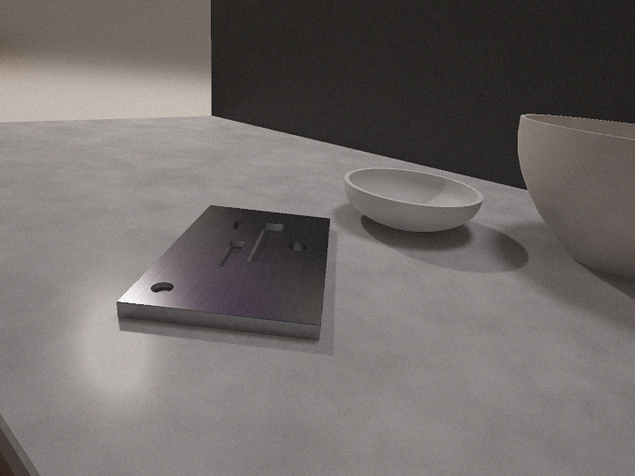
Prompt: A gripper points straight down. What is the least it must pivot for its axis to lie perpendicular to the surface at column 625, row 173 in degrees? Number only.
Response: 74

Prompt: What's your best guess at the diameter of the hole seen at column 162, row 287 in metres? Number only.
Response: 0.014

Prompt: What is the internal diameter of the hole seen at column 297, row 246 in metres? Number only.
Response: 0.016

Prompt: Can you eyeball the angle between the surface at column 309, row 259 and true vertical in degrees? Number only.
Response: 90

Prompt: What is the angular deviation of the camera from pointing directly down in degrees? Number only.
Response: 67

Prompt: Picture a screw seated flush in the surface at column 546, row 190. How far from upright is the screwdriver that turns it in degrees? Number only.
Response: 59

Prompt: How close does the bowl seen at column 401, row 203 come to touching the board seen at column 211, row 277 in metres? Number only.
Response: 0.031

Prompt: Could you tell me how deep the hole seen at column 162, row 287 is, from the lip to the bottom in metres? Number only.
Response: 0.004

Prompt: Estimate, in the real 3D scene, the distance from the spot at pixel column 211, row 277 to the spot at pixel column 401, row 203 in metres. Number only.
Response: 0.190

